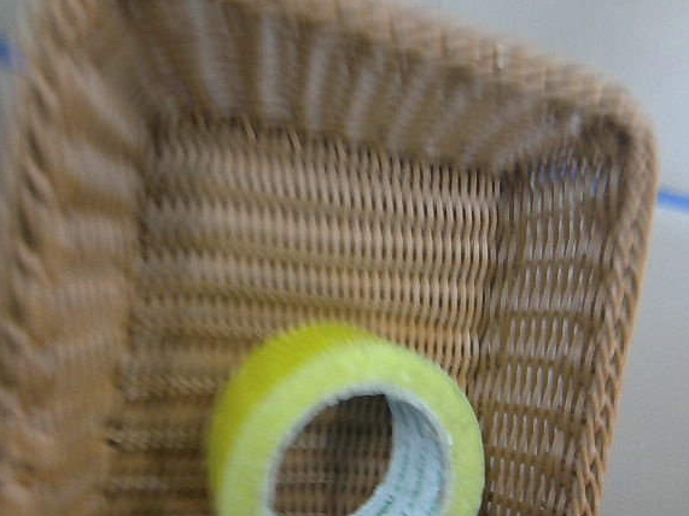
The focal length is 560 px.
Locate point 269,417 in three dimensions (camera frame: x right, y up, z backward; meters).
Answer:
(-0.028, -0.061, -0.213)

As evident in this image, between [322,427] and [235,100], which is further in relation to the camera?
[322,427]

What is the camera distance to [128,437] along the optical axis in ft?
0.754

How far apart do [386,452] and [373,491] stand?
0.76 inches

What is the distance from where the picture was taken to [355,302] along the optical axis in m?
0.260

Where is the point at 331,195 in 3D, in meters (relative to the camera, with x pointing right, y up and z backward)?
(-0.006, 0.028, -0.253)

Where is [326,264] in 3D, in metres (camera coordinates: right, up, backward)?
(-0.008, -0.003, -0.254)

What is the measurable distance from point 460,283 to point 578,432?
8.4 centimetres

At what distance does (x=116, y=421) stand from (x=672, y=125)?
1.110ft

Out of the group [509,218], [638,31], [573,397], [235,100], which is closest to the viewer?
[235,100]

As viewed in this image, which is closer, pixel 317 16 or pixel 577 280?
pixel 317 16

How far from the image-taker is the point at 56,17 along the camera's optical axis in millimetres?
162

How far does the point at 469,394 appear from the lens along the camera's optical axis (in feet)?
0.944

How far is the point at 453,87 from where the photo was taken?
0.726 feet

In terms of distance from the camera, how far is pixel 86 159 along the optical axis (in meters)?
0.183

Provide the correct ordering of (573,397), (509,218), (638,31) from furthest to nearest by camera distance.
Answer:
(638,31)
(509,218)
(573,397)

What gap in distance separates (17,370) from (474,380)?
0.675 ft

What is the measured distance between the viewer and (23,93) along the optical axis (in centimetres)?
16.2

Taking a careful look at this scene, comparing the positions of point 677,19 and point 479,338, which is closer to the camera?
point 479,338

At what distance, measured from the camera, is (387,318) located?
0.268 m

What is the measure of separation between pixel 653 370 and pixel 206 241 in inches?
10.86

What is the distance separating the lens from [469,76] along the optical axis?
0.705ft

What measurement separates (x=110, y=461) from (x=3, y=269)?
4.06 inches
